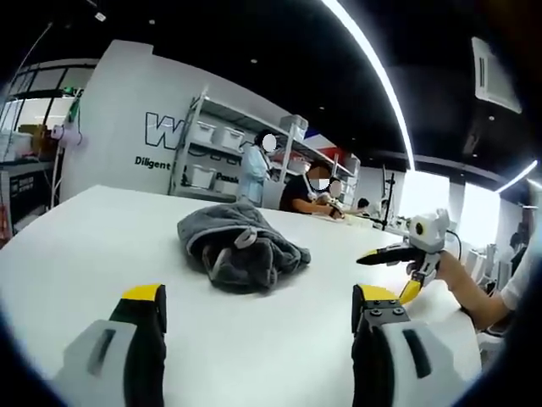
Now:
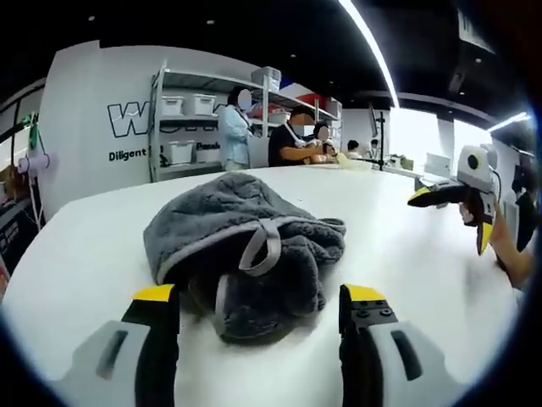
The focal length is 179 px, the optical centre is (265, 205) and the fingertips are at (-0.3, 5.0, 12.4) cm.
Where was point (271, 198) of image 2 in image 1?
[262, 223]
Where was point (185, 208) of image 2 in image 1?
[211, 213]
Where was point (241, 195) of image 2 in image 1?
[244, 214]
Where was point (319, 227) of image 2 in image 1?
[282, 240]
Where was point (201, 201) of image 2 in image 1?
[221, 211]
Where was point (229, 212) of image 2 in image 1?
[235, 219]
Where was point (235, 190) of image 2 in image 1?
[241, 211]
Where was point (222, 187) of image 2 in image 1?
[234, 208]
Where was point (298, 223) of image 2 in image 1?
[269, 233]
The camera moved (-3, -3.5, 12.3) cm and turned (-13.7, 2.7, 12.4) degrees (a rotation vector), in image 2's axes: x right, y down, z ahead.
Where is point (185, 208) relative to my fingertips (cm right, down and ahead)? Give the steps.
Same point in image 1: (211, 213)
Lens distortion: too large to triangulate
Estimated depth: about 14.9 cm
Right of the camera: about -7.2 cm
Down from the camera: about 0.2 cm
Offset = (right, down, depth) - fingertips = (-7.2, 0.2, 14.9) - (-0.3, 5.0, 12.4) = (-6.9, -4.8, 2.5) cm
Between the fingers? no
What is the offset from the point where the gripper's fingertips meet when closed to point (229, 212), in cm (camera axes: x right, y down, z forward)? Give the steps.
Same point in image 1: (235, 219)
Lens distortion: small
Without the rotation = (235, 219) rotated by (13.7, -2.7, -12.4) degrees = (225, 183)
Parallax in y = 183 - 212 = -29 px
Pixels from centre = 183 - 205 = -22 px
Depth = (focal length * move down - pixels from centre * move ahead) / parallax = (179 * (-3.5) - (-22) * 12.3) / (-29) = (-626.5 - (-270.6)) / (-29) = -355.9 / (-29) = 12.3 cm
Right of the camera = (x - centre x) * depth / focal length = (229 - 265) * 12.3 / 179 = -2.5 cm
Down from the camera = (y - centre y) * depth / focal length = (212 - 205) * 12.3 / 179 = 0.5 cm
Offset = (right, down, depth) - fingertips = (-2.5, 0.5, 12.3) - (-0.3, 5.0, 12.4) = (-2.2, -4.5, -0.1) cm
Between the fingers? no
